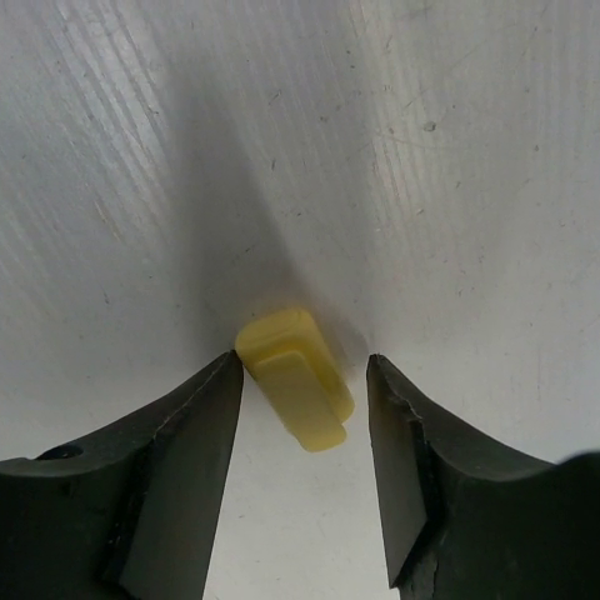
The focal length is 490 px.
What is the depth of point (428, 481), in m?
0.067
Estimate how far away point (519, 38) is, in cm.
10.6
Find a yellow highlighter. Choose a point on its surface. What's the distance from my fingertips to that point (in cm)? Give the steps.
Where the fingertips would meet: at (303, 361), depth ≈ 14.9 cm
Yellow highlighter: at (283, 350), depth ≈ 13.2 cm
Forward = object depth − fingertip depth = 13.2 − 14.9 = -1.7 cm
Right of the fingertips ≈ -0.5 cm
Down from the fingertips ≈ -0.5 cm
Straight-line distance = √(forward² + right² + down²) = √((-1.7)² + (-0.5)² + (-0.5)²) = 1.8 cm
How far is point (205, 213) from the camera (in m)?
0.123
